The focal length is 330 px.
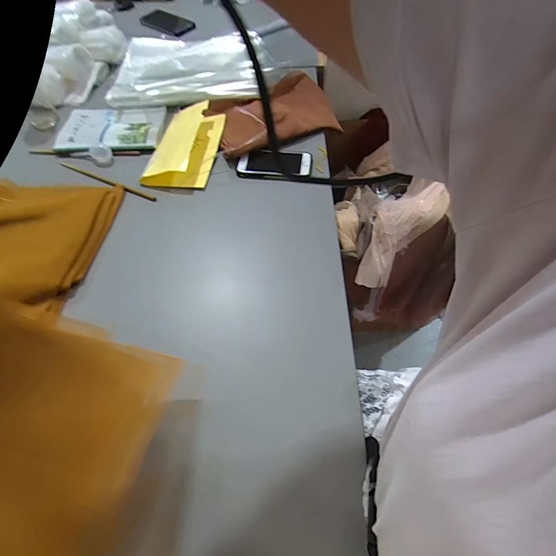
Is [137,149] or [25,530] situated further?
[137,149]

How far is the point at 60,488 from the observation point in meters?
0.277

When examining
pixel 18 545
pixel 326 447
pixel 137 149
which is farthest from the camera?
pixel 137 149

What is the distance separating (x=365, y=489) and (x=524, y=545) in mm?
222

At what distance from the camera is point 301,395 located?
1.440 ft

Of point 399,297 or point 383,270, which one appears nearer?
point 383,270

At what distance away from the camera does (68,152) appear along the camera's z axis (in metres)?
0.646

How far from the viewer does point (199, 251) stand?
56.9cm

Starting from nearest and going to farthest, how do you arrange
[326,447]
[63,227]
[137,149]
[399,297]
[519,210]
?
1. [519,210]
2. [326,447]
3. [63,227]
4. [137,149]
5. [399,297]

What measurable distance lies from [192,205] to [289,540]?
50.5cm

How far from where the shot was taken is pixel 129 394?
344mm

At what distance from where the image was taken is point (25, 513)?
259 millimetres

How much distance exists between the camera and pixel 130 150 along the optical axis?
65.0 cm

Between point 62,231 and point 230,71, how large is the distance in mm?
538

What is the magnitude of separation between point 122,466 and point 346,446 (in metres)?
0.243

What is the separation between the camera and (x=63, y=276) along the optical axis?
0.490 metres

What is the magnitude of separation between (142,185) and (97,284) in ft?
0.680

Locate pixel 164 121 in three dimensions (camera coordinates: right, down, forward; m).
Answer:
(-0.238, -0.328, 0.691)

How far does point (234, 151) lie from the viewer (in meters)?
0.613

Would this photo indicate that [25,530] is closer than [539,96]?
No

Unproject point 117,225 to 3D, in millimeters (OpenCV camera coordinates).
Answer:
(-276, -90, 564)

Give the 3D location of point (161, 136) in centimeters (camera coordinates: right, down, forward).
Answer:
(-23.4, -28.5, 66.4)
